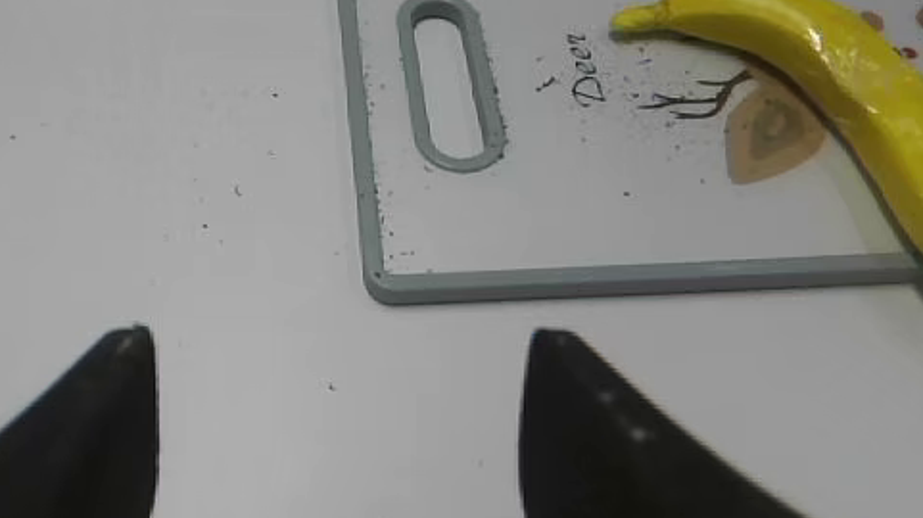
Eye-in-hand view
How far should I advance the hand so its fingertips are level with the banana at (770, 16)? In the pointing direction, the distance still to close between the jaws and the banana at (770, 16) is 12.5 in.
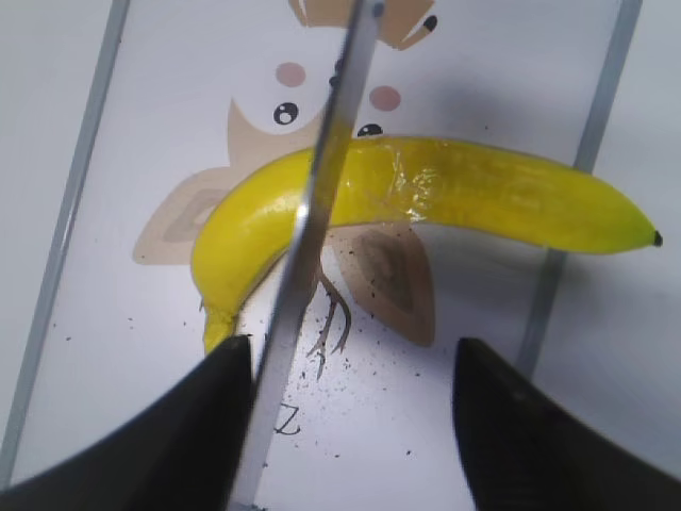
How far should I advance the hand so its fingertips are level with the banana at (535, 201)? In the pointing direction, the distance still to close between the jaws and the banana at (535, 201) is 3.3 in.
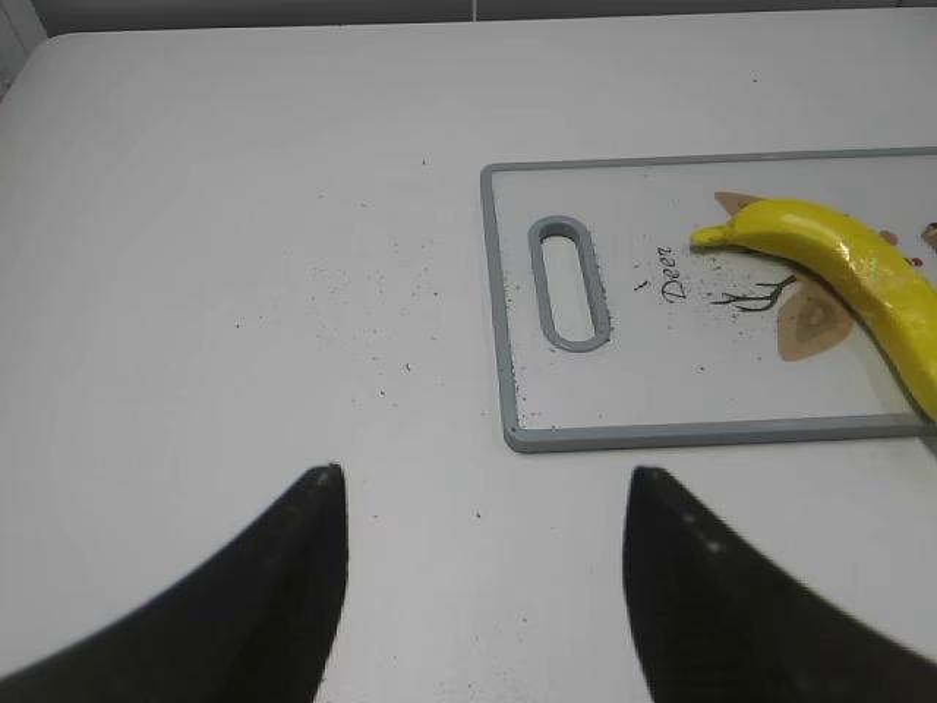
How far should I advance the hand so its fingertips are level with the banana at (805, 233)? In the pointing direction, the distance still to close between the jaws and the banana at (805, 233) is 12.7 in.
